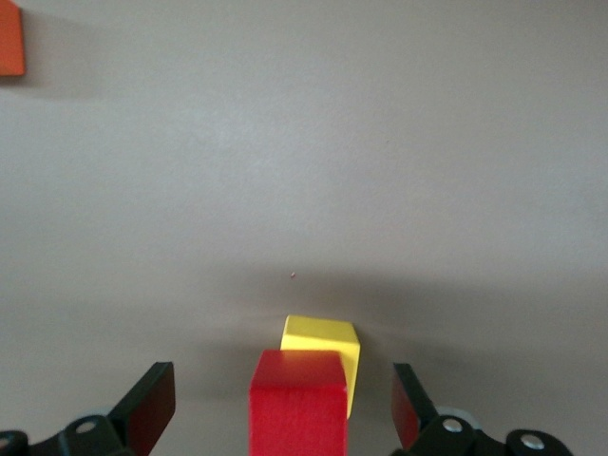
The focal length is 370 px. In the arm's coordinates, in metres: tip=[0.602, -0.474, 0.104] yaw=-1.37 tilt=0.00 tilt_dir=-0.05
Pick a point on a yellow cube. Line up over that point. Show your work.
Yellow cube: pixel (327, 345)
Where the gripper would land: (293, 301)
Offset right in the image ≈ 0.022 m
Offset up in the image ≈ -0.016 m
Image right, in the arm's axes = (cos(yaw), sin(yaw)) = (cos(-1.37), sin(-1.37)) = (0.199, -0.980)
Image up, in the arm's axes = (-sin(yaw), cos(yaw)) = (0.980, 0.199)
Move = offset right × image right + offset up × image up = 0.022 × (0.199, -0.980) + (-0.016) × (0.980, 0.199) = (-0.011, -0.025) m
Goal = tip + move = (0.602, -0.474) + (-0.011, -0.025) = (0.591, -0.499) m
Distance to move = √((-0.011)² + (-0.025)²) = 0.027 m
Lined up already (within 0.02 m)? 0.027 ≥ 0.02, so no
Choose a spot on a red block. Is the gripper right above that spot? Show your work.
Red block: pixel (295, 404)
Where the gripper would land: (293, 301)
Offset right in the image ≈ 0.004 m
Offset up in the image ≈ -0.026 m
Image right, in the arm's axes = (cos(yaw), sin(yaw)) = (cos(-1.37), sin(-1.37)) = (0.199, -0.980)
Image up, in the arm's axes = (-sin(yaw), cos(yaw)) = (0.980, 0.199)
Move = offset right × image right + offset up × image up = 0.004 × (0.199, -0.980) + (-0.026) × (0.980, 0.199) = (-0.025, -0.009) m
Goal = tip + move = (0.602, -0.474) + (-0.025, -0.009) = (0.577, -0.483) m
Distance to move = √((-0.025)² + (-0.009)²) = 0.027 m
Lined up (within 0.02 m)? 0.027 ≥ 0.02, so no
